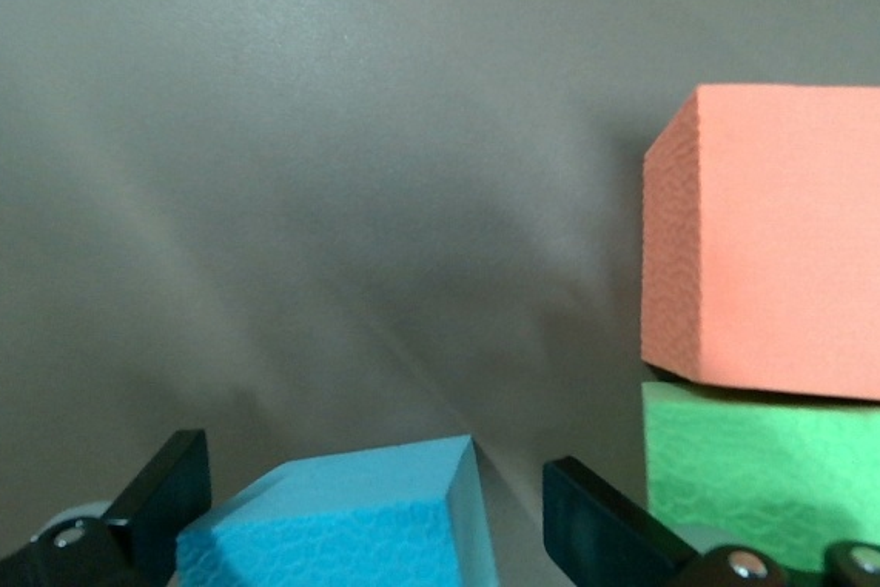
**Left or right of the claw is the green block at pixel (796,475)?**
right

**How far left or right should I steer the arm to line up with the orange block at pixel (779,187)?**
right by 77 millimetres

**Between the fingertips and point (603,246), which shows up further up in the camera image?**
point (603,246)

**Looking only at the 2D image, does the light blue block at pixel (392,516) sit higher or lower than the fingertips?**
lower

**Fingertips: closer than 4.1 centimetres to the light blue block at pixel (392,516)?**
nope

